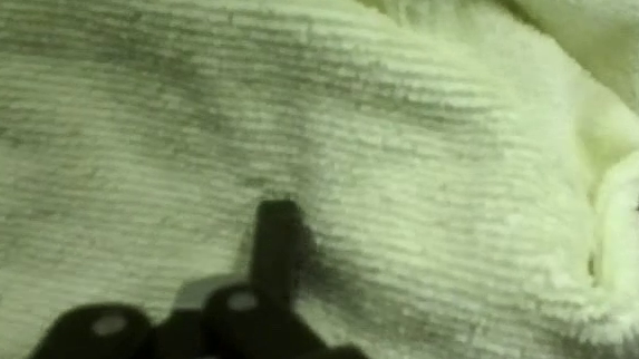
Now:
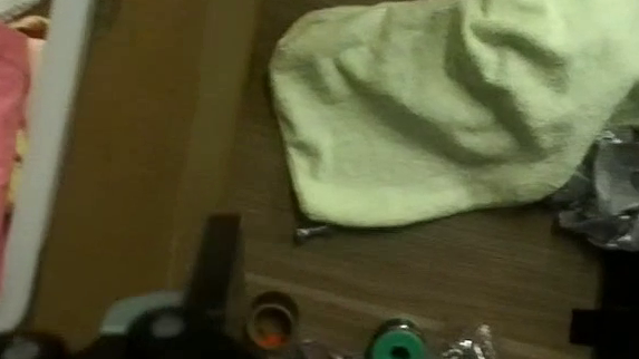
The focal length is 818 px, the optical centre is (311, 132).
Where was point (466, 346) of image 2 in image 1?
out of view
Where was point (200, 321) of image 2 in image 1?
on the gripper
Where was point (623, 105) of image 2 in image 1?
out of view
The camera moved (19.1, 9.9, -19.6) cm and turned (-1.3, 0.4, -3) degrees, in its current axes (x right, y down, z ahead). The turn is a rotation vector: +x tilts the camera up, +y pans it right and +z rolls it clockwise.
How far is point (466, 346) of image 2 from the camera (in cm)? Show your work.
Match in image 1: out of view, so can't triangulate
Estimated depth ≈ 74.1 cm
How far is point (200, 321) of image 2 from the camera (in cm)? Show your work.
Match in image 1: it moves with the camera, so can't triangulate
Estimated depth ≈ 11.7 cm
